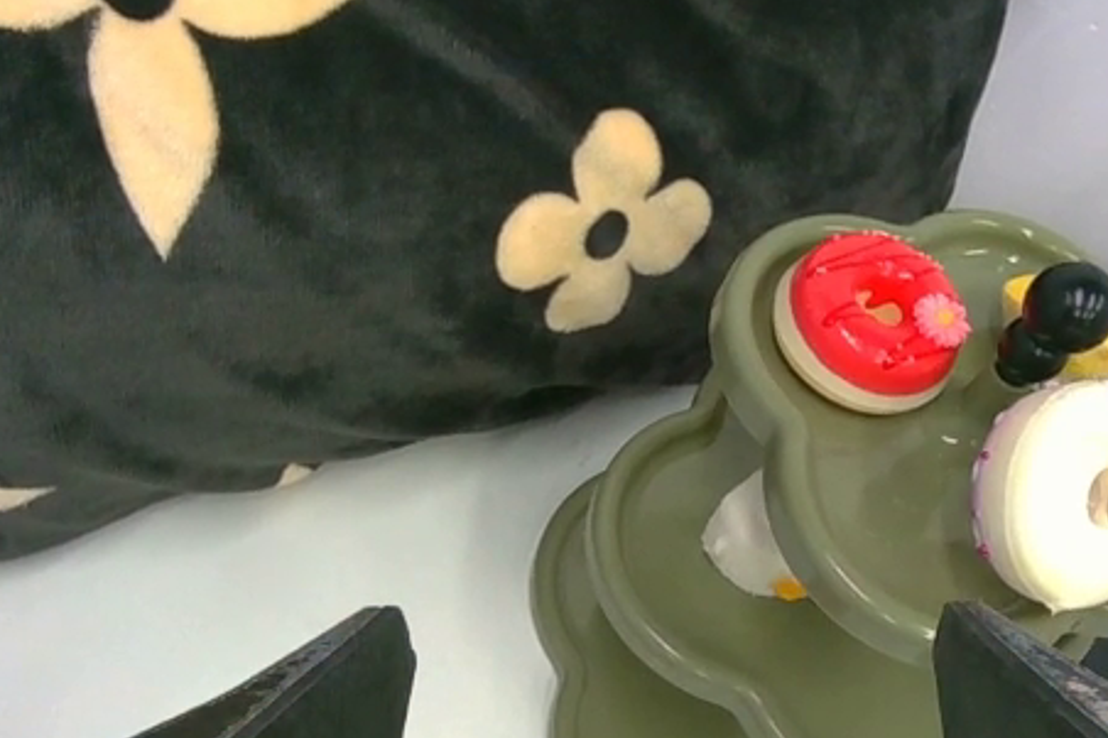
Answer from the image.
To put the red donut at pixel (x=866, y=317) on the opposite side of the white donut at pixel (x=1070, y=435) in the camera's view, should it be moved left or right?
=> Right
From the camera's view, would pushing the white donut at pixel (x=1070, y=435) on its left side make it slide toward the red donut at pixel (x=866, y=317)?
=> No
